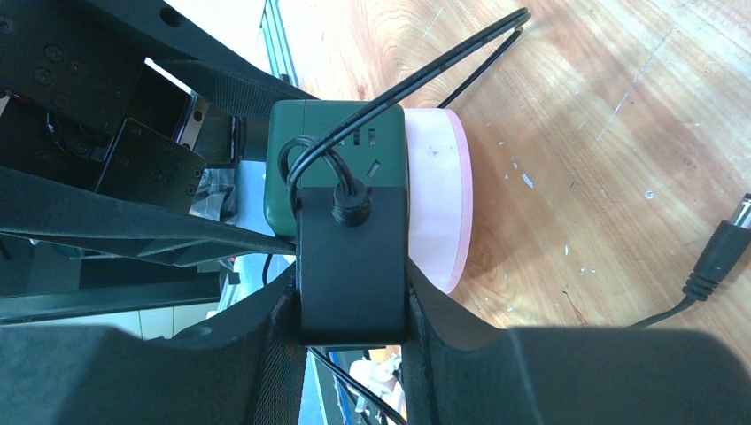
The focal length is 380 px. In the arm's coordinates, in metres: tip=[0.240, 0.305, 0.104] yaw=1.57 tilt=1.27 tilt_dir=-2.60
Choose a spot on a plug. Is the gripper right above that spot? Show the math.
Plug: pixel (352, 266)
Spot straight below the gripper: (425, 258)
Offset right in the picture ≈ 0.039 m (measured in the arm's xy plane; from this camera angle, the point appears left of the landing spot)
Offset up in the picture ≈ -0.001 m
Picture right, in the arm's axes = (cos(yaw), sin(yaw)) = (cos(1.57), sin(1.57)) = (0.001, 1.000)
Picture up, in the arm's axes = (-sin(yaw), cos(yaw)) = (-1.000, 0.001)
Move = offset right × picture right + offset up × picture up = 0.039 × (0.001, 1.000) + (-0.001) × (-1.000, 0.001) = (0.001, 0.039) m
Goal = tip + move = (0.240, 0.305) + (0.001, 0.039) = (0.241, 0.344) m
Distance to move = √(0.001² + 0.039²) = 0.039 m
Lined up (within 0.02 m)? 0.039 ≥ 0.02, so no
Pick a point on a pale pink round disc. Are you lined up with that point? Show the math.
Pale pink round disc: pixel (434, 204)
Spot straight below the gripper: (425, 258)
Offset right in the picture ≈ 0.008 m
Offset up in the picture ≈ 0.023 m
Picture right, in the arm's axes = (cos(yaw), sin(yaw)) = (cos(1.57), sin(1.57)) = (0.001, 1.000)
Picture up, in the arm's axes = (-sin(yaw), cos(yaw)) = (-1.000, 0.001)
Move = offset right × picture right + offset up × picture up = 0.008 × (0.001, 1.000) + 0.023 × (-1.000, 0.001) = (-0.023, 0.008) m
Goal = tip + move = (0.240, 0.305) + (-0.023, 0.008) = (0.217, 0.313) m
Distance to move = √((-0.023)² + 0.008²) = 0.024 m
Lined up (within 0.02 m)? 0.024 ≥ 0.02, so no
